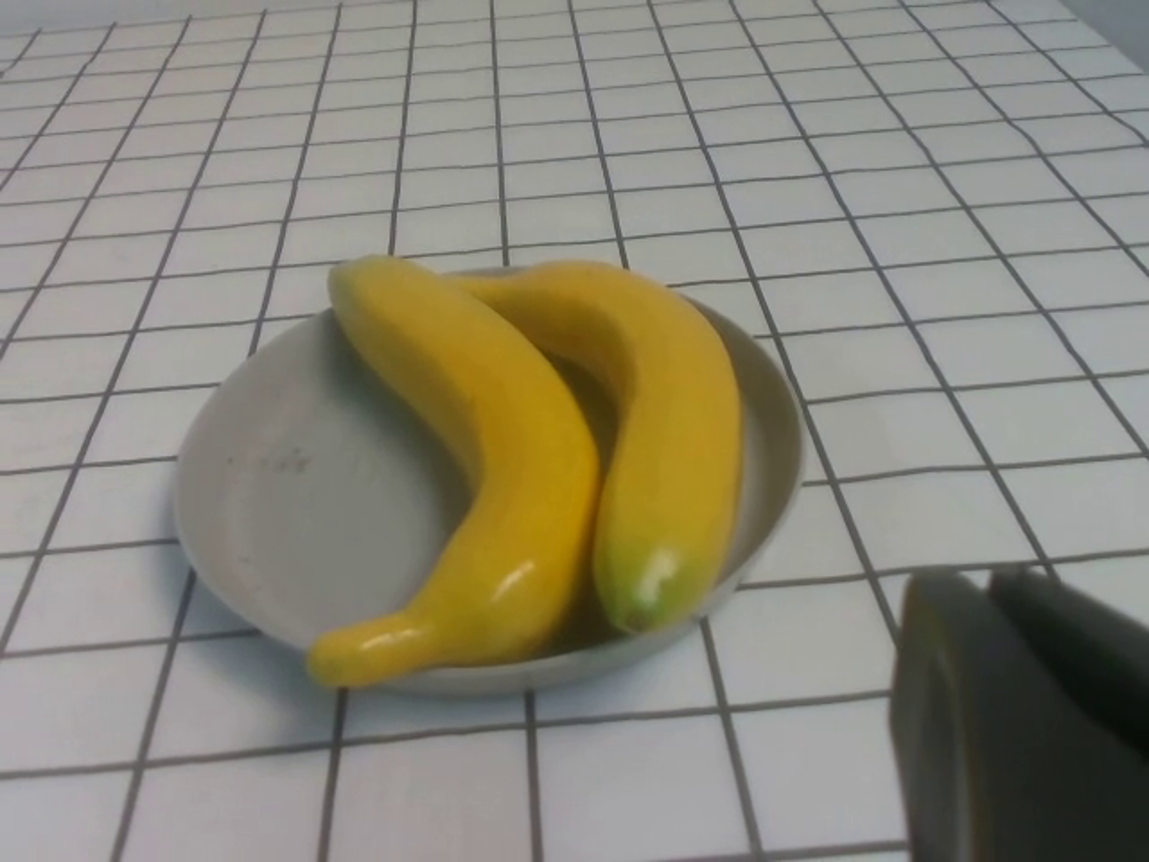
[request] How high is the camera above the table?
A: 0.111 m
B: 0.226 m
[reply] B: 0.226 m
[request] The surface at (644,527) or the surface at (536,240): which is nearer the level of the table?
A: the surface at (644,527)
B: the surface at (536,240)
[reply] B: the surface at (536,240)
